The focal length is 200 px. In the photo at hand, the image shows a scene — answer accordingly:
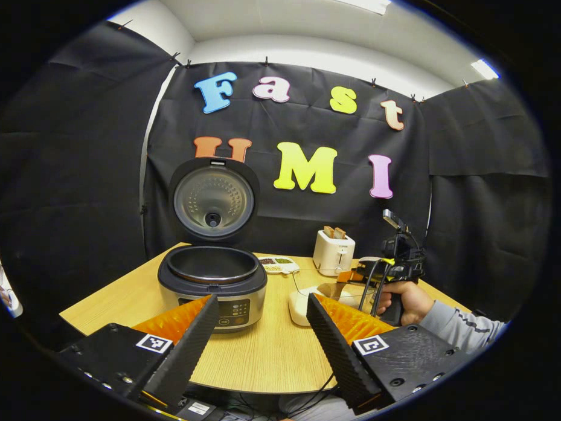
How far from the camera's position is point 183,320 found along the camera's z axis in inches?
3.53

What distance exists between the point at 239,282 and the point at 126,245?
839 millimetres

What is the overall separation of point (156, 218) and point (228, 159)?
74.8 centimetres

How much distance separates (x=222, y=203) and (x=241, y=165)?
0.383 ft

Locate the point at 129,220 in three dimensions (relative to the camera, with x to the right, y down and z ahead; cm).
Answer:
(-76.5, 5.5, 76.2)

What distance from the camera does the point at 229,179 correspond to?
16.41 inches

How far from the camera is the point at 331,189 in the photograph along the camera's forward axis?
0.983 m

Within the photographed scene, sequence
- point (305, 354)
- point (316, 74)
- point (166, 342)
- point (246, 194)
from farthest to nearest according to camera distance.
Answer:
1. point (316, 74)
2. point (246, 194)
3. point (305, 354)
4. point (166, 342)

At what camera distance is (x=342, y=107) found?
3.068 feet

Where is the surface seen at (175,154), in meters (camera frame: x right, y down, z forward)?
(-0.543, -0.334, 0.862)

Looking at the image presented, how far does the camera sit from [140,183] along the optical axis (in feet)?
2.742

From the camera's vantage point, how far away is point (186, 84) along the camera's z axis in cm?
82.8

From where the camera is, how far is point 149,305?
11.79 inches

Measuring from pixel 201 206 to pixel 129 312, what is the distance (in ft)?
1.086

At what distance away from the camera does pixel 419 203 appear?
0.927 meters

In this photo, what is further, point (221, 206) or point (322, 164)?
point (322, 164)

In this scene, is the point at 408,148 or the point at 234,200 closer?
the point at 234,200

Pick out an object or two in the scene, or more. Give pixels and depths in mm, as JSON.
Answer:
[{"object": "rice cooker", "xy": [212, 285], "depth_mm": 282}, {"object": "wooden table", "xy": [272, 357], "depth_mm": 240}]
